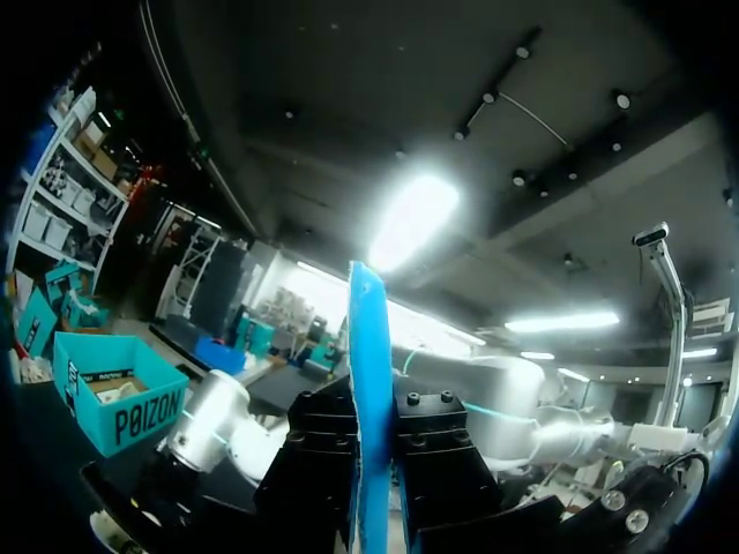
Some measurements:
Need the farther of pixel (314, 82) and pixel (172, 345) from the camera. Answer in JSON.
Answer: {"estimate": "pixel (314, 82)"}
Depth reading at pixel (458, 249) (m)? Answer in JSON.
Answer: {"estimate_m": 3.72}
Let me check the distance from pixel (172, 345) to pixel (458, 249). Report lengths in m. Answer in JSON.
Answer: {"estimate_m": 3.81}
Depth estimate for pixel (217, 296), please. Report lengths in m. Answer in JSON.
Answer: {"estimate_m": 1.58}
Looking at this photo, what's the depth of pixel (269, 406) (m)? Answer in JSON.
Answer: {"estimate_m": 1.09}
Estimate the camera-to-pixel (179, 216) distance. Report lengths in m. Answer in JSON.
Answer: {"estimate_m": 3.48}
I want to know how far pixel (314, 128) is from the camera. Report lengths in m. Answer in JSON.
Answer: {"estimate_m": 2.58}
